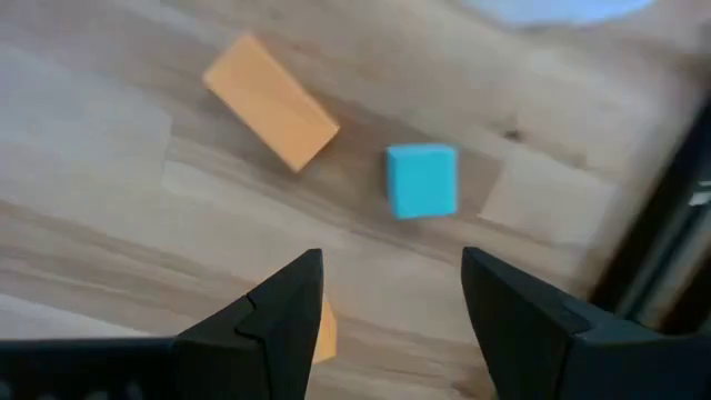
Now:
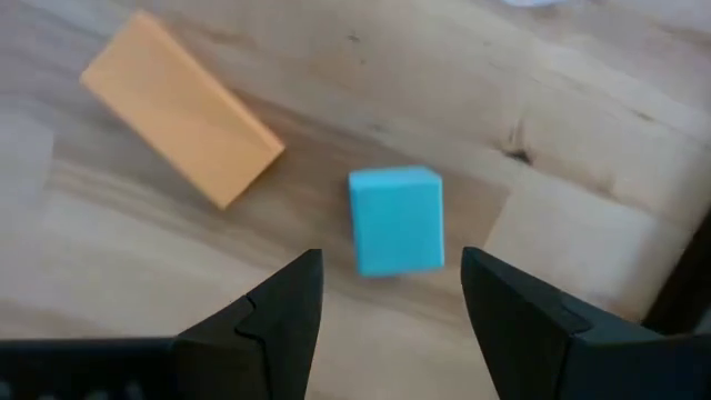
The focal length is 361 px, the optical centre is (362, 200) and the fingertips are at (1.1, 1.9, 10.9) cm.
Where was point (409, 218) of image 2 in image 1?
[432, 177]
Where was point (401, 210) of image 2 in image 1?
[427, 171]
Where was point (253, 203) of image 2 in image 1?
[315, 170]
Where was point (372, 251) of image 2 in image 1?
[406, 199]
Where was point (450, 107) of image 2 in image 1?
[462, 99]
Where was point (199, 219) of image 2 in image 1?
[276, 181]
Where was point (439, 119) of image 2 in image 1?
[454, 108]
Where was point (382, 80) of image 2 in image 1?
[413, 79]
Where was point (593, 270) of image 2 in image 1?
[571, 225]
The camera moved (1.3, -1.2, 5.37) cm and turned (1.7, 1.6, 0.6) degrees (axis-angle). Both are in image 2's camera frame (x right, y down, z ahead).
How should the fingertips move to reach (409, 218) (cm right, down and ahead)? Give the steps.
Match in image 1: (432, 177)
Lens distortion: small
Without the rotation = (432, 177) rotated by (-1.7, -1.6, -0.6) degrees = (421, 187)
Shift in y = 187 - 218 = -31 px
Pixels from centre = 187 - 200 = -13 px
Depth = (focal length · move down - pixels from centre · move ahead) / shift = (361 · (-1.2) - (-13) · 5.37) / (-31) = (-433.2 - (-69.81)) / (-31) = -363.39 / (-31) = 11.7 cm
Right of the camera = (x - centre x) · depth / focal length = (409 - 362) · 11.7 / 361 = 1.5 cm
Down from the camera = (y - centre y) · depth / focal length = (218 - 200) · 11.7 / 361 = 0.6 cm
Offset = (right, down, depth) - fingertips = (1.5, 0.6, 11.7) - (1.1, 1.9, 10.9) = (0.4, -1.3, 0.8) cm
Is that point where the fingertips would close? maybe
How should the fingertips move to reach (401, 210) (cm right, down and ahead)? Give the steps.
Match in image 1: (427, 171)
Lens distortion: small
Without the rotation = (427, 171) rotated by (-1.7, -1.6, -0.6) degrees = (416, 181)
Shift in y = 181 - 210 = -29 px
Pixels from centre = 181 - 200 = -19 px
Depth = (focal length · move down - pixels from centre · move ahead) / shift = (361 · (-1.2) - (-19) · 5.37) / (-29) = (-433.2 - (-102.03)) / (-29) = -331.17 / (-29) = 11.4 cm
Right of the camera = (x - centre x) · depth / focal length = (401 - 362) · 11.4 / 361 = 1.2 cm
Down from the camera = (y - centre y) · depth / focal length = (210 - 200) · 11.4 / 361 = 0.3 cm
Offset = (right, down, depth) - fingertips = (1.2, 0.3, 11.4) - (1.1, 1.9, 10.9) = (0.1, -1.6, 0.5) cm
Is that point where the fingertips would close? maybe
